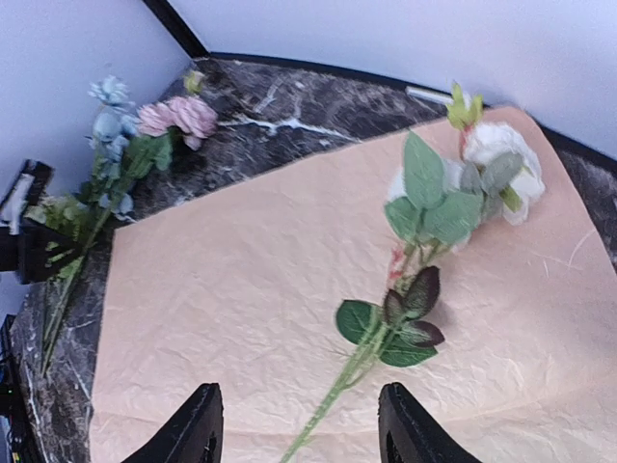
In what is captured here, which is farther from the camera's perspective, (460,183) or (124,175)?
(124,175)

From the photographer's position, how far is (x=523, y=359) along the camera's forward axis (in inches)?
7.00

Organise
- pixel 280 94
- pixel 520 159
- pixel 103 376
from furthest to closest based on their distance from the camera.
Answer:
pixel 280 94
pixel 103 376
pixel 520 159

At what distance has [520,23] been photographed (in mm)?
190

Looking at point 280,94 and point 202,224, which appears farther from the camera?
point 280,94

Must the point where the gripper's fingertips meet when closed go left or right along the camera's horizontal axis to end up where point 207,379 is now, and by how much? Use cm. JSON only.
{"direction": "left", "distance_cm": 8.3}

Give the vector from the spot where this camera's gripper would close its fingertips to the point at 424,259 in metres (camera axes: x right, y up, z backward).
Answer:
(0.083, 0.033, -0.116)

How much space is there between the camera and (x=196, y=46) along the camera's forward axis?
587 millimetres

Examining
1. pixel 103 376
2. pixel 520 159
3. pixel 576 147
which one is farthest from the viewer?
pixel 103 376

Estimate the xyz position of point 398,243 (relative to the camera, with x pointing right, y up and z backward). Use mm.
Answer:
(79, -9, -255)

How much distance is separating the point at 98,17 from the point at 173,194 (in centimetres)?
40.3

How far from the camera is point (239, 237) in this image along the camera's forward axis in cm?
32.5

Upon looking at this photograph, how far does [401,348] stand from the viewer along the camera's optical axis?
0.671 feet

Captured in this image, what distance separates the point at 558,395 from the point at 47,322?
2.144 feet

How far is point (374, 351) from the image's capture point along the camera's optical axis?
0.205m

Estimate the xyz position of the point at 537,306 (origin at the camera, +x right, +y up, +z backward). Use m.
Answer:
(0.168, -0.053, -0.188)

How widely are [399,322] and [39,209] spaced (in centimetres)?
50.5

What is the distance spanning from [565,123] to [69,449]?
0.692 metres

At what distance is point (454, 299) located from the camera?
0.218 metres

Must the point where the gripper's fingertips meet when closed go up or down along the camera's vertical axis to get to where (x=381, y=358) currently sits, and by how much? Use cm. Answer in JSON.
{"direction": "down", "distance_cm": 3.4}

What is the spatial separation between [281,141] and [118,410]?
1.172 feet

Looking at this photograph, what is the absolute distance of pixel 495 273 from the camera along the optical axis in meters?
0.212

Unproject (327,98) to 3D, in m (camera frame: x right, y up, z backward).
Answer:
(0.032, 0.155, -0.362)

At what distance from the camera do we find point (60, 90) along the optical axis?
0.455m

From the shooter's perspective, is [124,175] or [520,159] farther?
[124,175]

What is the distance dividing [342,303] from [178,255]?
19.9 cm

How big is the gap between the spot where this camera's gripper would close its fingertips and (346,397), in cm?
14.7
